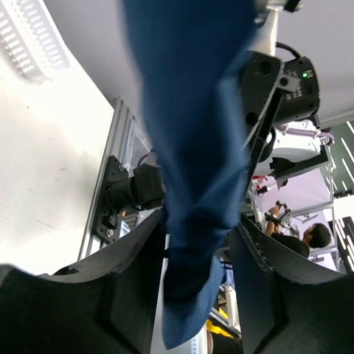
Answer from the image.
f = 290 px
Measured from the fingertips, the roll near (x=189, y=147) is 8.5 centimetres away.
